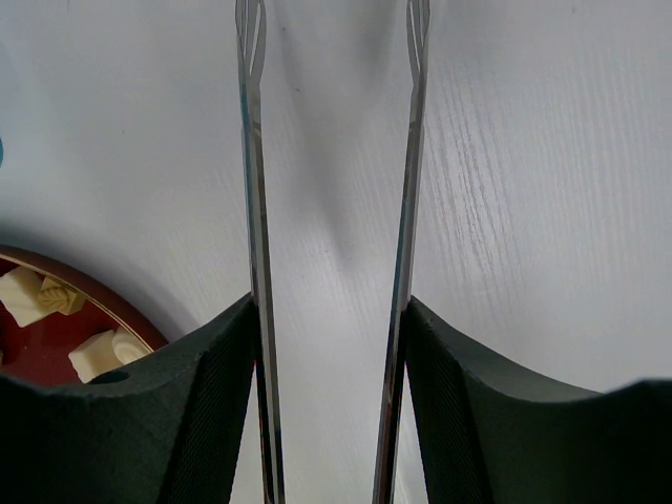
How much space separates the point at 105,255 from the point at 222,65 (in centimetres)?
13.8

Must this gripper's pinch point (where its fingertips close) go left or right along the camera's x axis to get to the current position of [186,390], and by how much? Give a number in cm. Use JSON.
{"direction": "left", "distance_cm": 2.4}

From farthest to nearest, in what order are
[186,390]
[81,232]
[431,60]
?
[81,232] → [431,60] → [186,390]

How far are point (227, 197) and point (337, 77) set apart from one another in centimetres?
9.2

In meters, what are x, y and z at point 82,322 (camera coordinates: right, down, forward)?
(-0.168, 0.047, 0.268)

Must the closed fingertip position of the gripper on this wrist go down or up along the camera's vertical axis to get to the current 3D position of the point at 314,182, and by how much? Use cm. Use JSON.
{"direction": "up", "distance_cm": 5.7}

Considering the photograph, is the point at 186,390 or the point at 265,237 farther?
the point at 265,237

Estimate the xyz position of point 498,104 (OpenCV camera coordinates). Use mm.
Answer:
(85, -78, 216)

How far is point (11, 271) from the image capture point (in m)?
0.25

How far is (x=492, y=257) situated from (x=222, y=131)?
6.80 inches

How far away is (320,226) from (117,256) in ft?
0.43

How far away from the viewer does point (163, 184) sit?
0.24m

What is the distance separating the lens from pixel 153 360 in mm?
85

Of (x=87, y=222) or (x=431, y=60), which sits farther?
(x=87, y=222)

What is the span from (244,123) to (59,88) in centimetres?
10.4

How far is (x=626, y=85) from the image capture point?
210 millimetres

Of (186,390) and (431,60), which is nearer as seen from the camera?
(186,390)

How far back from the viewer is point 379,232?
243 mm

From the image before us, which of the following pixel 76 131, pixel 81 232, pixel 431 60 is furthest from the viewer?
pixel 81 232

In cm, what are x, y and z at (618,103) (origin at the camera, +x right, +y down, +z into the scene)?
(14.7, -7.8, 21.3)

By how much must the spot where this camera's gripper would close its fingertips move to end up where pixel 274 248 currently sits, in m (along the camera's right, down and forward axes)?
(-0.035, -0.020, 0.100)

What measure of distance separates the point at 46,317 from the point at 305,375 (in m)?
0.17

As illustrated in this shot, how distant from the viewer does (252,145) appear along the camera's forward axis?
0.23 m

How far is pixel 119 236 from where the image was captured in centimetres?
25.2

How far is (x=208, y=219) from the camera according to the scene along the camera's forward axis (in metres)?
0.25

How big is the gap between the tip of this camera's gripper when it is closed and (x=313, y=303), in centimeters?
11.3

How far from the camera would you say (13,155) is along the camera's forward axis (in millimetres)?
239
